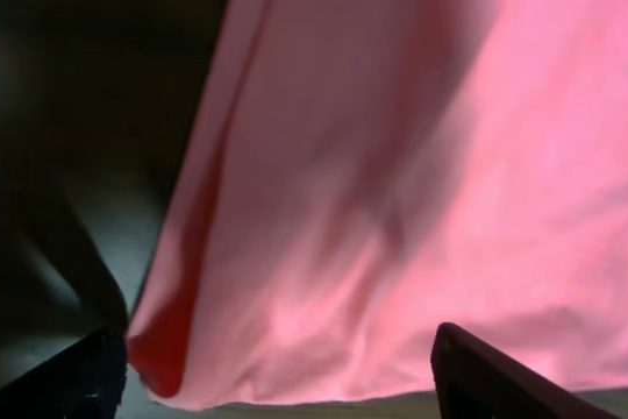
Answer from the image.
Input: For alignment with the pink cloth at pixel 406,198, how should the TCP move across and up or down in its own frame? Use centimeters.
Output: 4.3 right / 2.4 up
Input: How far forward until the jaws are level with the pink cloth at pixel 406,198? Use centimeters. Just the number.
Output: 3.6
